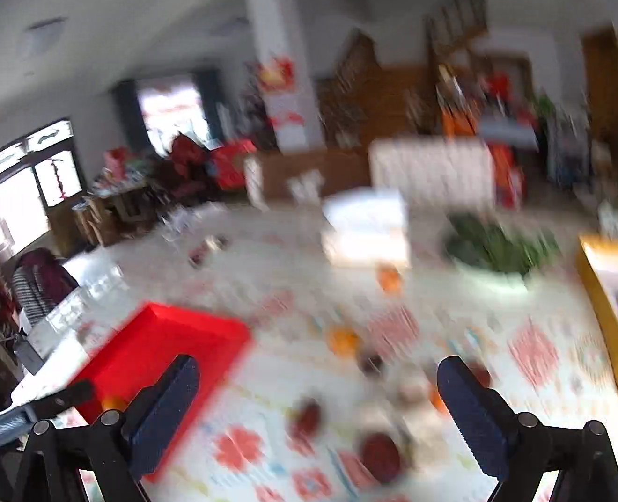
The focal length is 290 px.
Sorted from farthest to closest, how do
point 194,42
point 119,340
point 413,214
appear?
point 194,42, point 413,214, point 119,340

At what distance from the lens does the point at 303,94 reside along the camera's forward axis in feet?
8.147

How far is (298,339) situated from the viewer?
1.171 ft

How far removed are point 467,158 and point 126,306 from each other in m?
1.019

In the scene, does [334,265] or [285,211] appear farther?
[285,211]

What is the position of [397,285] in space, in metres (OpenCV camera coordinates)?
(0.127, 0.048, 0.397)

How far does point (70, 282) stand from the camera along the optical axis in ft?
3.570

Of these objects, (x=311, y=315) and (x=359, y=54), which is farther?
(x=359, y=54)

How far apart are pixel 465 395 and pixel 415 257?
418 millimetres

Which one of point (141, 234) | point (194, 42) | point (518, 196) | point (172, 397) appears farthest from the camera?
point (194, 42)

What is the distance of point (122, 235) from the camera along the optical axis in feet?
12.248

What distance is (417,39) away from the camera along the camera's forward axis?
3604 millimetres

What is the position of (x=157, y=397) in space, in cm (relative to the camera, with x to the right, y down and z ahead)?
(-4.9, 4.5, 7.3)

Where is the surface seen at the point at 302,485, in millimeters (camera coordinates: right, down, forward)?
(-7, 201, 186)

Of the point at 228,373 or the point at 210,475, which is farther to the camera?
the point at 228,373

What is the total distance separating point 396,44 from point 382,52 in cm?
29.6

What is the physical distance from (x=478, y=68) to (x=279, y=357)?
468.3 cm

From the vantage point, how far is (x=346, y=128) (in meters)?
3.531

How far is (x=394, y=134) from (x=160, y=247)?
3.195 metres

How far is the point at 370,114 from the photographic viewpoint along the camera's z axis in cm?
355.8

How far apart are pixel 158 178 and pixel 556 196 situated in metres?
4.798

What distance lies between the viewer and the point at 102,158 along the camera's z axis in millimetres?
4222

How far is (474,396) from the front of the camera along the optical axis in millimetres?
71
